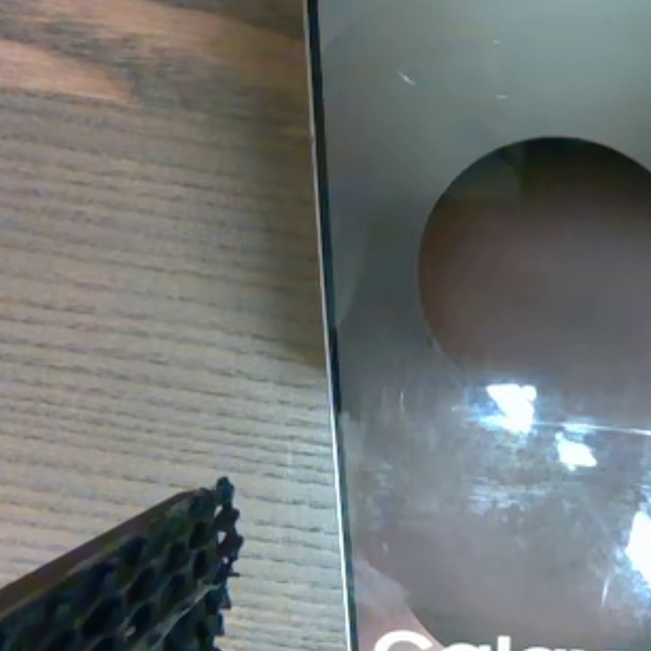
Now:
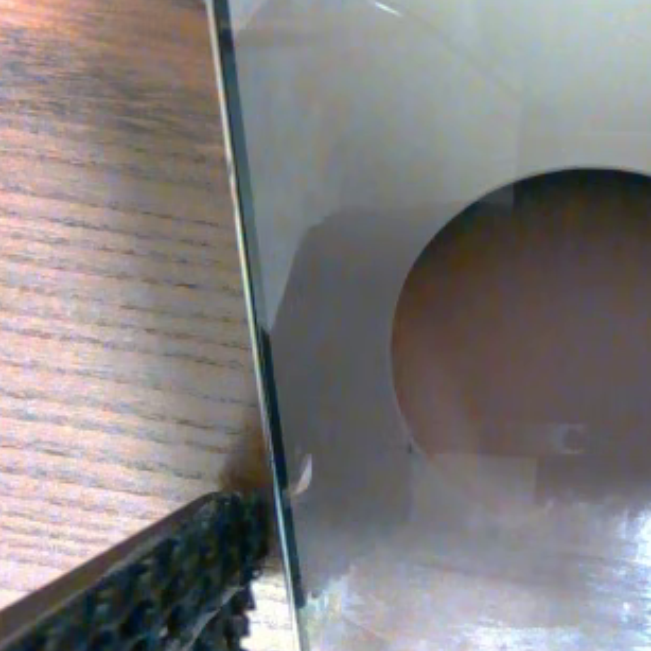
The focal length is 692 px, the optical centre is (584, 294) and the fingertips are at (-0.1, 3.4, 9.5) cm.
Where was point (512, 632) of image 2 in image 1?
[501, 489]
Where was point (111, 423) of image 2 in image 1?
[202, 337]
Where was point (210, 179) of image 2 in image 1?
[292, 153]
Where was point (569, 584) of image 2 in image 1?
[544, 448]
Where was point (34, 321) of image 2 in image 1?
[153, 258]
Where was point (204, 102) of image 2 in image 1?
[292, 99]
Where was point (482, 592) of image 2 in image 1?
[480, 457]
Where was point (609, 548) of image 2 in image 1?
[572, 418]
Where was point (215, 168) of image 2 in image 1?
[297, 146]
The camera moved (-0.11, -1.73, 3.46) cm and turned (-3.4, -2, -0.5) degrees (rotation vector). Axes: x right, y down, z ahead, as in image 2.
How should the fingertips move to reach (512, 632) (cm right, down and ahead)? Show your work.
Same point in image 1: (501, 489)
Lens distortion: small
With the camera's turn undone = (501, 489) rotated by (3.4, 2, 0.5) degrees = (525, 444)
Parallax in y = 444 - 632 = -188 px
Pixels from centre = 444 - 294 = 150 px
Depth = (focal length · move down - pixels from centre · move ahead) / parallax = (692 · (-1.73) - 150 · 3.46) / (-188) = (-1197.16 - 519) / (-188) = -1716.16 / (-188) = 9.1 cm
Right of the camera = (x - centre x) · depth / focal length = (512 - 584) · 9.1 / 692 = -0.9 cm
Down from the camera = (y - centre y) · depth / focal length = (632 - 294) · 9.1 / 692 = 4.4 cm
Offset = (right, down, depth) - fingertips = (-0.9, 4.4, 9.1) - (-0.1, 3.4, 9.5) = (-0.8, 1.0, -0.4) cm
Would the fingertips close on that exact spot? yes
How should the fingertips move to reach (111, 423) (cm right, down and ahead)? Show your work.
Same point in image 1: (202, 337)
Lens distortion: small
With the camera's turn undone = (202, 337) rotated by (3.4, 2, 0.5) degrees = (233, 292)
Parallax in y = 292 - 423 = -131 px
Pixels from centre = 292 - 294 = -2 px
Depth = (focal length · move down - pixels from centre · move ahead) / parallax = (692 · (-1.73) - (-2) · 3.46) / (-131) = (-1197.16 - (-6.92)) / (-131) = -1190.24 / (-131) = 9.1 cm
Right of the camera = (x - centre x) · depth / focal length = (111 - 584) · 9.1 / 692 = -6.2 cm
Down from the camera = (y - centre y) · depth / focal length = (423 - 294) · 9.1 / 692 = 1.7 cm
Offset = (right, down, depth) - fingertips = (-6.2, 1.7, 9.1) - (-0.1, 3.4, 9.5) = (-6.1, -1.7, -0.4) cm
Would the fingertips close on that exact spot? no
